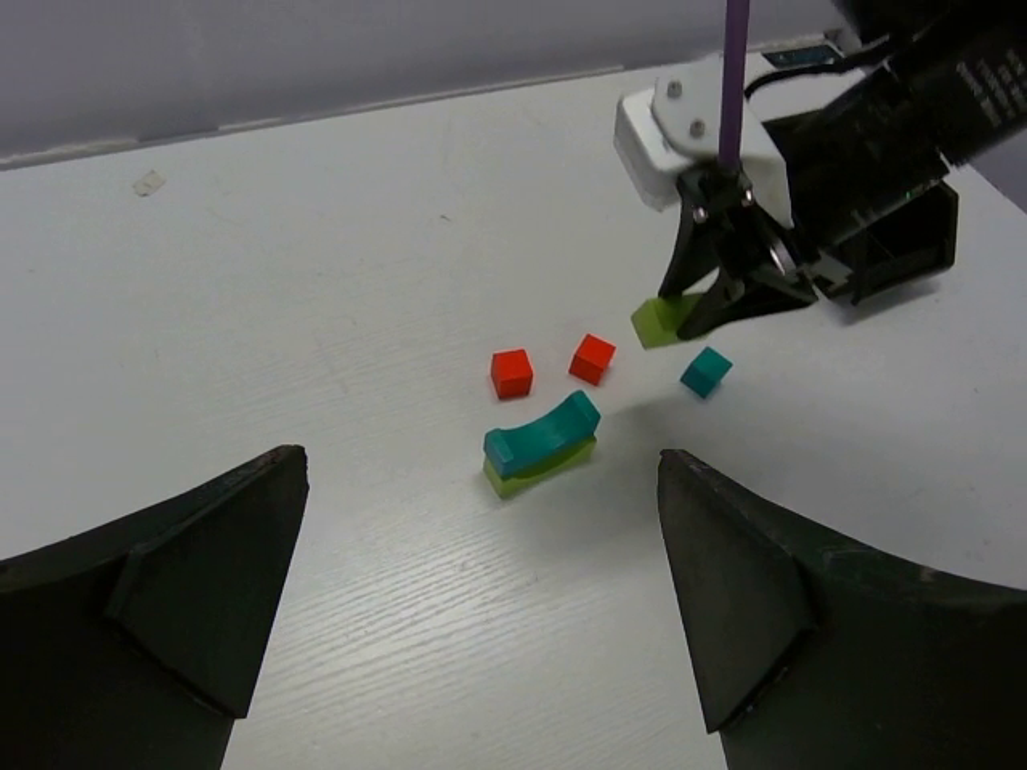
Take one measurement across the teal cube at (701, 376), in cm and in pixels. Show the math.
Actual size: about 3.5 cm
Endpoints: (691, 390), (720, 353)
Apparent size = sqrt((720 - 691)^2 + (390 - 353)^2) = 47 px
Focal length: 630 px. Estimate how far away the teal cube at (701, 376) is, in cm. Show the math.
Depth = focal length * actual size / apparent size = 630 * 3.5 / 47 = 46.9 cm
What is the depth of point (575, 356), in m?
0.48
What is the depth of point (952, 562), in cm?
44.1
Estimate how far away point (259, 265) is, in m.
0.52
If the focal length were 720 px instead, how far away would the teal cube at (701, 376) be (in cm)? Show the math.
Depth = focal length * actual size / apparent size = 720 * 3.5 / 47 = 53.6 cm
